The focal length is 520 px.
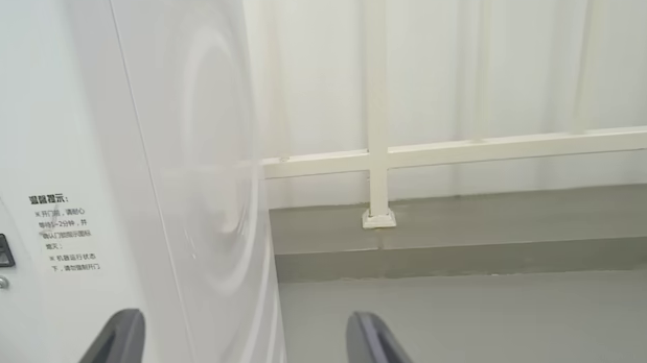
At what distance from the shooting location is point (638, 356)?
813mm

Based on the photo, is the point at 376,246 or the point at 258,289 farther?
the point at 376,246

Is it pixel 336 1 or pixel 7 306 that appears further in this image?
pixel 336 1

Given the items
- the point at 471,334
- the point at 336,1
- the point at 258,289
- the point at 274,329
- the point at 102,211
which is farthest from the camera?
the point at 336,1

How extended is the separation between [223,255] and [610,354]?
2.213 ft

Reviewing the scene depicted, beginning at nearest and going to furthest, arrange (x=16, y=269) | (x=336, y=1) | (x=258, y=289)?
(x=16, y=269)
(x=258, y=289)
(x=336, y=1)

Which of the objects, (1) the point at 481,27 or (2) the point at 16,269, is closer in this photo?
(2) the point at 16,269

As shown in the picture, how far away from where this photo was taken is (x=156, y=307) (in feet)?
0.93

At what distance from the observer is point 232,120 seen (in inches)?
19.94

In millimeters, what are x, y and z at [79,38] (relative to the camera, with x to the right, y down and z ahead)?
(-111, -67, 227)

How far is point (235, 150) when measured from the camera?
1.671 ft

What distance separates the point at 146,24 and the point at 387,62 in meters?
0.74

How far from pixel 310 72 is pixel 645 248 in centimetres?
69.6

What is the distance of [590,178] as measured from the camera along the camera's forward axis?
1.19 m

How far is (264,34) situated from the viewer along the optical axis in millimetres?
1006

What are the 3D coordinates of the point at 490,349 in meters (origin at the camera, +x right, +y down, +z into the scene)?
(0.264, 0.271, 0.844)

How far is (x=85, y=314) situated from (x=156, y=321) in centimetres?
4.1

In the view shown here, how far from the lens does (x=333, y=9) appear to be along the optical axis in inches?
39.24

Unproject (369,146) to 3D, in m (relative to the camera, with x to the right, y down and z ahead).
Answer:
(0.086, -0.066, 1.050)

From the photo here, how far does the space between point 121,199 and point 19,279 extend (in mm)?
99

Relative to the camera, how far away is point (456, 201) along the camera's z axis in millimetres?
1199

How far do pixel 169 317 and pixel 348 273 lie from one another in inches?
30.48

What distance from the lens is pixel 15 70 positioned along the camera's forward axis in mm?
223
